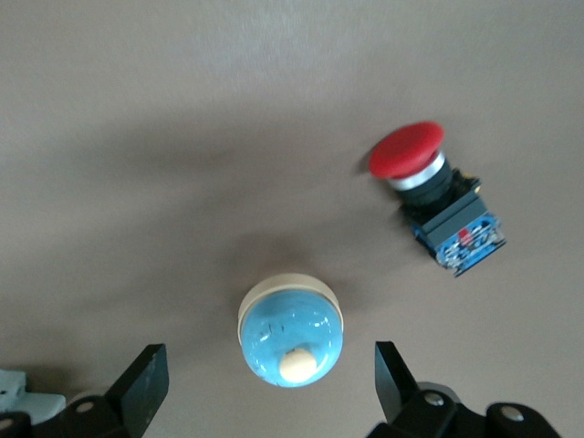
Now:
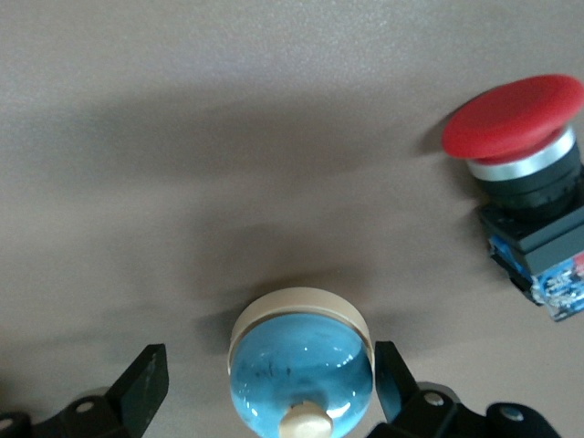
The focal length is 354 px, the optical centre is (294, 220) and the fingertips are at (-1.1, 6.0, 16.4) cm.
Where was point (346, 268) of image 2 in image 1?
[316, 256]
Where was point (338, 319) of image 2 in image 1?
[314, 293]
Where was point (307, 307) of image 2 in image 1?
[292, 285]
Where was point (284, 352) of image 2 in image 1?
[278, 318]
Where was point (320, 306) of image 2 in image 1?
[301, 284]
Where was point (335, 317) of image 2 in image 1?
[312, 291]
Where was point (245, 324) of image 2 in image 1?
[248, 303]
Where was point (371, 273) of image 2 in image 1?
[335, 258]
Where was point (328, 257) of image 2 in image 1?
[303, 249]
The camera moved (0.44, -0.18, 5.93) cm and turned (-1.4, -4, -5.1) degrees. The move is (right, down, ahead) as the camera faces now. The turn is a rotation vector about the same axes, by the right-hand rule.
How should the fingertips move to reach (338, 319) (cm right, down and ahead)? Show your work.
Match in image 1: (314, 293)
Lens distortion: small
With the camera's turn undone = (314, 293) rotated by (1.4, 4, 5.1) degrees = (333, 287)
Shift in y = 287 - 319 = -32 px
Pixels from centre = 287 - 220 = 67 px
Depth = (focal length * move down - pixels from centre * move ahead) / shift = (354 * (-0.18) - 67 * 5.93) / (-32) = (-63.72 - 397.31) / (-32) = -461.03 / (-32) = 14.4 cm
Right of the camera = (x - centre x) * depth / focal length = (338 - 294) * 14.4 / 354 = 1.8 cm
Down from the camera = (y - centre y) * depth / focal length = (319 - 220) * 14.4 / 354 = 4.0 cm
From the fingertips = (right, down, depth) - fingertips = (1.8, 4.0, 14.4) - (-1.1, 6.0, 16.4) = (2.9, -2.0, -2.0) cm
Between the fingers? no
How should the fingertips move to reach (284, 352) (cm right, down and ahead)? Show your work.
Match in image 1: (278, 318)
Lens distortion: small
With the camera's turn undone = (278, 318) rotated by (1.4, 4, 5.1) degrees = (295, 308)
Shift in y = 308 - 352 = -44 px
Pixels from centre = 308 - 220 = 88 px
Depth = (focal length * move down - pixels from centre * move ahead) / shift = (354 * (-0.18) - 88 * 5.93) / (-44) = (-63.72 - 521.84) / (-44) = -585.56 / (-44) = 13.3 cm
Right of the camera = (x - centre x) * depth / focal length = (284 - 294) * 13.3 / 354 = -0.4 cm
Down from the camera = (y - centre y) * depth / focal length = (352 - 220) * 13.3 / 354 = 5.0 cm
From the fingertips = (right, down, depth) - fingertips = (-0.4, 5.0, 13.3) - (-1.1, 6.0, 16.4) = (0.7, -1.0, -3.1) cm
Between the fingers? maybe
